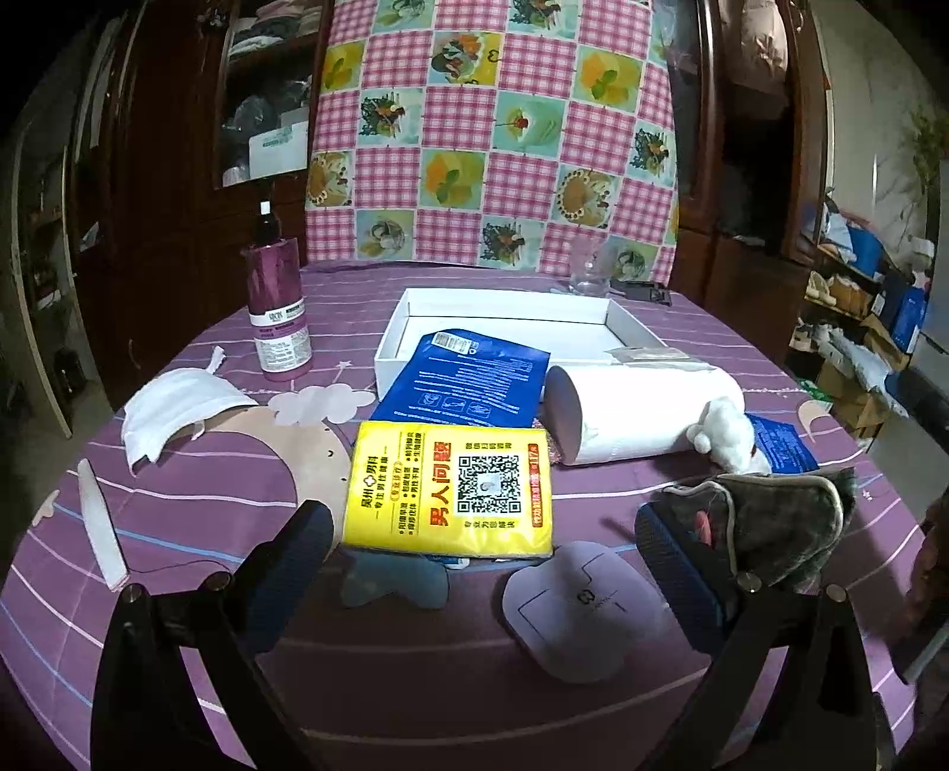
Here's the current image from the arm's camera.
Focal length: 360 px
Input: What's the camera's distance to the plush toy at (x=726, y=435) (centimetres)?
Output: Roughly 18.0 centimetres.
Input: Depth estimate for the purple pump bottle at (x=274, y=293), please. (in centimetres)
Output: Approximately 27.2 centimetres.
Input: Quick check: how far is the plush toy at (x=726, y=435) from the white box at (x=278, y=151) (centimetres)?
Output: 90.8 centimetres
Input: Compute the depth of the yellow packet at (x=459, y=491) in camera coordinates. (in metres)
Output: Close to 0.174 metres.
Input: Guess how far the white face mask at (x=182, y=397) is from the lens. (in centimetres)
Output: About 24.6 centimetres.
